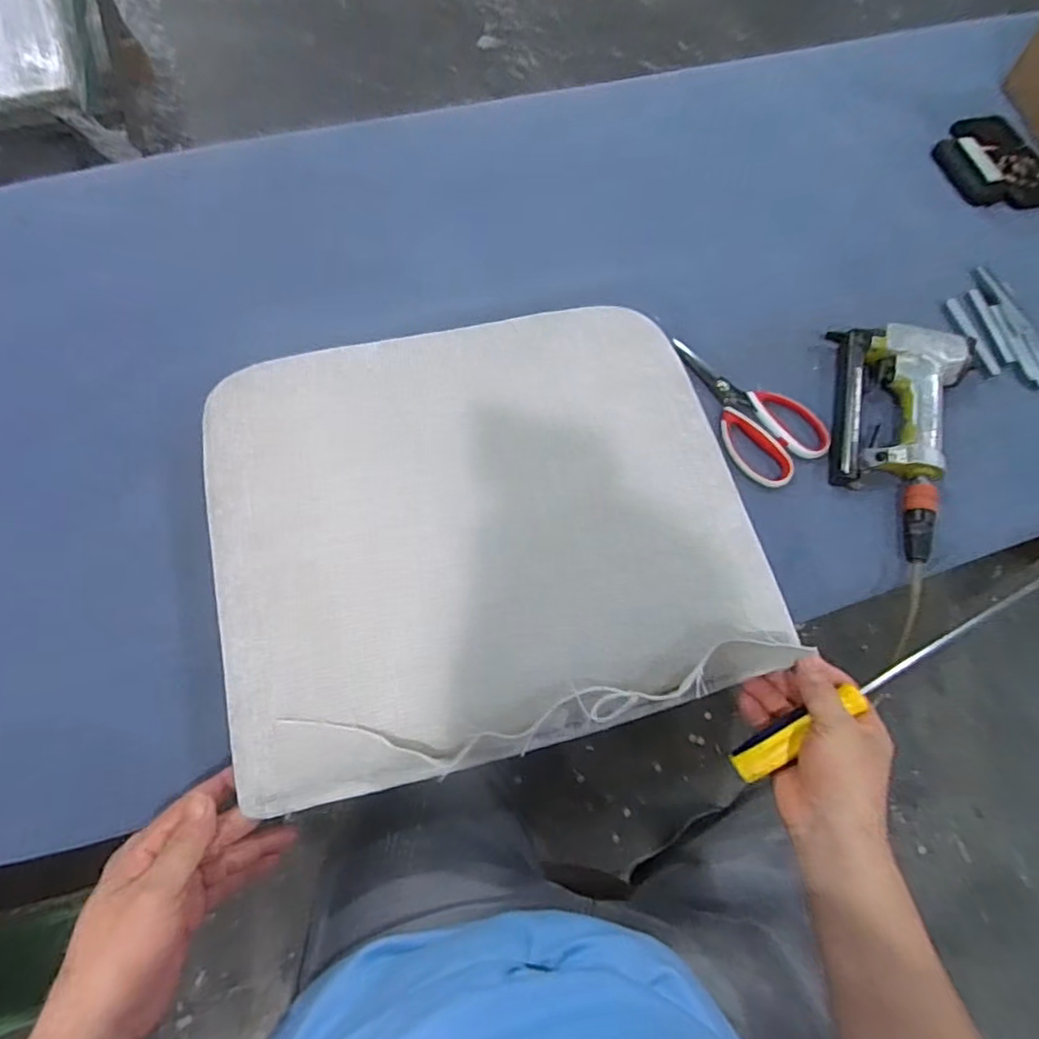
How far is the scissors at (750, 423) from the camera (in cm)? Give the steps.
Edge pixels: (678, 355), (829, 435)
True size across the line of sight ≈ 17.8 cm
Size in pixels = √((829 − 678)² + (435 − 355)²) = 171 px
Focal length ≈ 610 px
Depth = focal length × true size / size in pixels = 610 × 17.8 / 171 = 63.5 cm
